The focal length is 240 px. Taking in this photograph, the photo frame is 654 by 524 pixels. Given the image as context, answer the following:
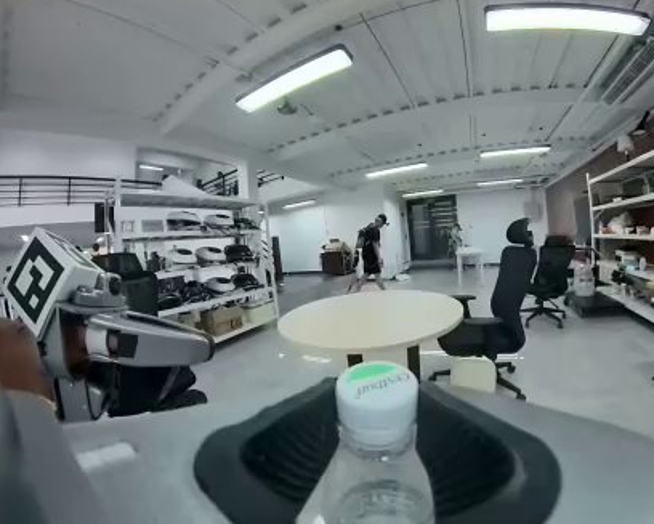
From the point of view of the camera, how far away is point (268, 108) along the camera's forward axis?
2.723 m

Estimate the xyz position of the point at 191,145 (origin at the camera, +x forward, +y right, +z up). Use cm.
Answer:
(299.9, -185.8, 153.8)

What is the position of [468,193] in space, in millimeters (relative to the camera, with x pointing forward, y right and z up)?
(4810, 3190, 1626)

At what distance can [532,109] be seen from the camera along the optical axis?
89.43 inches

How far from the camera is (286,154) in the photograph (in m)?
3.971

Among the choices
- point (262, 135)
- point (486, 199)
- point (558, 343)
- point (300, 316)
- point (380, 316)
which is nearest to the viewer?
point (380, 316)

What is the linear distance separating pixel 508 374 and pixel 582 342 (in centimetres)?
99.5

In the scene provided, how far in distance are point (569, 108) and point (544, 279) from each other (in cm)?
248.9

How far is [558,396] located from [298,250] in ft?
18.699

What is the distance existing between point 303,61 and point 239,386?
270.9 cm

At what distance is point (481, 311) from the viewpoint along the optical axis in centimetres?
295.7

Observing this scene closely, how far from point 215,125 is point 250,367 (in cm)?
301.4

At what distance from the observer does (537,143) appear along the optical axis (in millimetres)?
3244

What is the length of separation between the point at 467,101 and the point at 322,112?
183.7cm

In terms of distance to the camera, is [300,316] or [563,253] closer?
[300,316]

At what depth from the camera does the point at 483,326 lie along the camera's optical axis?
1.101 metres

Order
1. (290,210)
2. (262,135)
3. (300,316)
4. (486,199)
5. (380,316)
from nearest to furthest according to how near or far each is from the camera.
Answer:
(380,316), (300,316), (262,135), (486,199), (290,210)

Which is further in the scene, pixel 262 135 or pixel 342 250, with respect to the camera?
pixel 342 250

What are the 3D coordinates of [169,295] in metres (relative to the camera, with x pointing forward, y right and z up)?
(2.645, -1.824, -0.371)

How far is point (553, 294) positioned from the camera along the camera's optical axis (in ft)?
6.522

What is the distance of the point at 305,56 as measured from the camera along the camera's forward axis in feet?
5.814

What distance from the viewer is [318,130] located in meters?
3.412

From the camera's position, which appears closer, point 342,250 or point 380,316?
point 380,316
